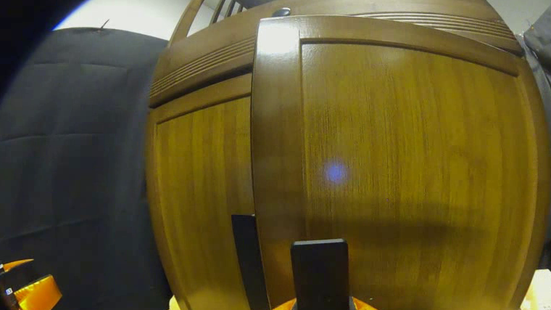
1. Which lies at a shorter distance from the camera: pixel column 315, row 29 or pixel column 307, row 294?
Pixel column 307, row 294
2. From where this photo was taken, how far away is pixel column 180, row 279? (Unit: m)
0.338 meters
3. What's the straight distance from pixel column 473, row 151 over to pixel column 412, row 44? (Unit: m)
0.099 meters
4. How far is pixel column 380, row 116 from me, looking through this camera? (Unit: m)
0.137 meters
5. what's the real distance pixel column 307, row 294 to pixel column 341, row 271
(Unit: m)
0.024 meters
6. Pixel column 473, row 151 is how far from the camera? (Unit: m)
0.113 meters
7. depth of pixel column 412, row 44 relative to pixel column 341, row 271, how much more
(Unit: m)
0.033 meters
